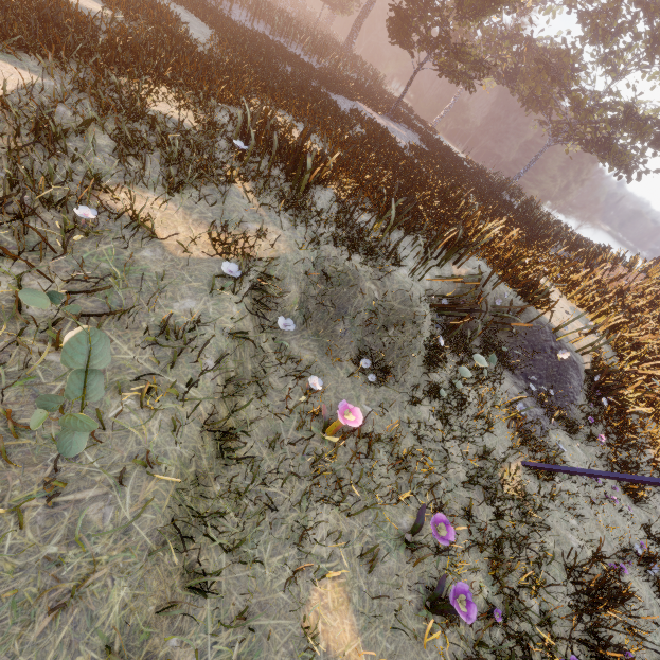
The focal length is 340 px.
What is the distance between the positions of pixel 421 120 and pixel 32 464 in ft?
119

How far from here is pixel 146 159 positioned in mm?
5437

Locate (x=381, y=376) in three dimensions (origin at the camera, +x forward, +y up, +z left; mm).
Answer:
(6600, -907, -1007)

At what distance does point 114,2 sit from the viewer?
9.04 metres

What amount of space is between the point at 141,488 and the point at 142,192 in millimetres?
4140

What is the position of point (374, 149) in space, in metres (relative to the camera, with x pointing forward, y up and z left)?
(12.94, 6.85, -1.69)

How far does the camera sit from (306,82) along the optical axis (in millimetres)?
14328

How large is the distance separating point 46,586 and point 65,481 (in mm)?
615

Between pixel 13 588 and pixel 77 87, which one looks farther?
pixel 77 87

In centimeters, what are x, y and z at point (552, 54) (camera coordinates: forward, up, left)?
(3338, 2688, -2171)

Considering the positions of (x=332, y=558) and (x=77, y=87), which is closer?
(x=332, y=558)

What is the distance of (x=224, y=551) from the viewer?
10.8 feet

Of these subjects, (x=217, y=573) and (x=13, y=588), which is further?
(x=217, y=573)

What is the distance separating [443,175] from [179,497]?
18297 millimetres

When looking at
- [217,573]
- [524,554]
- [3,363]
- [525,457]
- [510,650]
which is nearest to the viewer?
[3,363]

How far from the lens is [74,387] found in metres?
1.93

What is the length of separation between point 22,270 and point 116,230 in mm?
1172

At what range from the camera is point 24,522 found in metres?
2.12

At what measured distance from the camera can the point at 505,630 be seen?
170 inches

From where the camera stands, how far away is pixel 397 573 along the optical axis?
4204 millimetres

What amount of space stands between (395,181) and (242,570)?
35.7ft

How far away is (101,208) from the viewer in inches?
167

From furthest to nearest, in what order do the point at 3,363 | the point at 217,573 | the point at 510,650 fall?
the point at 510,650
the point at 217,573
the point at 3,363
